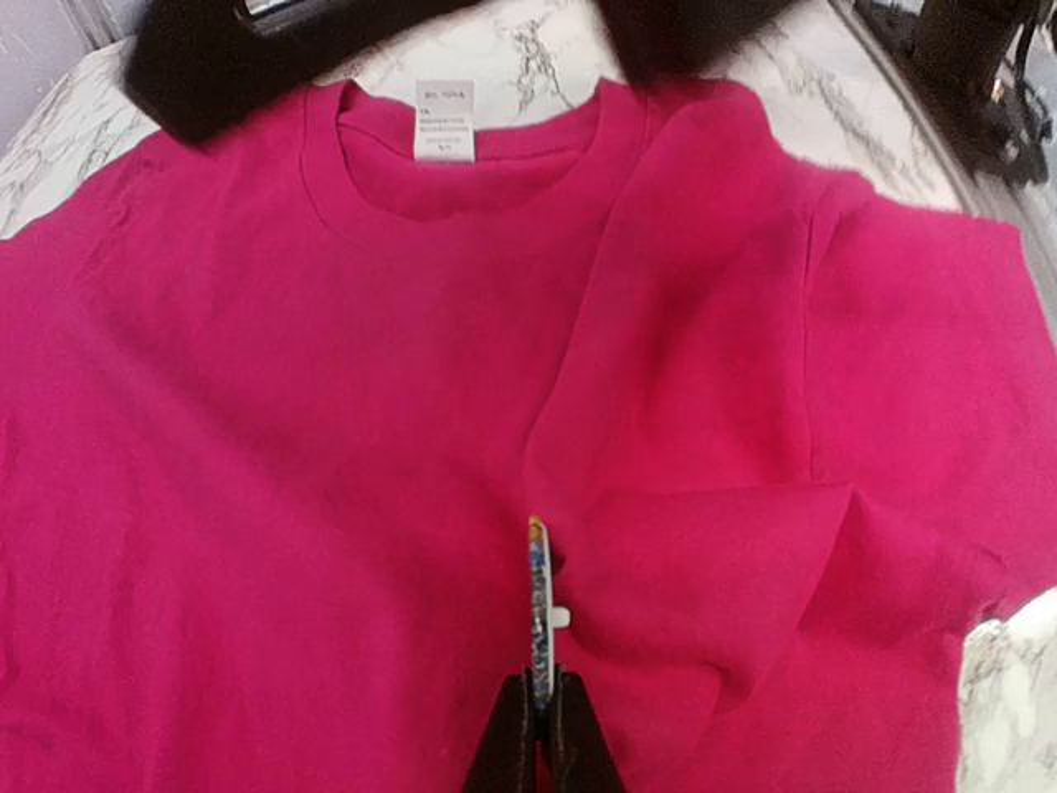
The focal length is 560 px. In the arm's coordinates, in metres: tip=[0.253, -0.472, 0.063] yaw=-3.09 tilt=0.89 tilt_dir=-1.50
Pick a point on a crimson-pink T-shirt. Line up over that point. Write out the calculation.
Crimson-pink T-shirt: pixel (309, 359)
Spot straight below the gripper: (549, 688)
Offset right in the image: about -0.078 m
Offset up in the image: about 0.099 m
Image right, in the arm's axes = (cos(yaw), sin(yaw)) = (cos(-3.09), sin(-3.09)) = (-0.999, -0.052)
Image up, in the arm's axes = (-sin(yaw), cos(yaw)) = (0.052, -0.999)
Move = offset right * image right + offset up * image up = -0.078 * (-0.999, -0.052) + 0.099 * (0.052, -0.999) = (0.083, -0.095) m
Goal = tip + move = (0.253, -0.472) + (0.083, -0.095) = (0.336, -0.567) m
Distance to move = sqrt(0.083^2 + (-0.095)^2) = 0.126 m
Lined up before the move (within 0.02 m)? 0.126 >= 0.02, so no
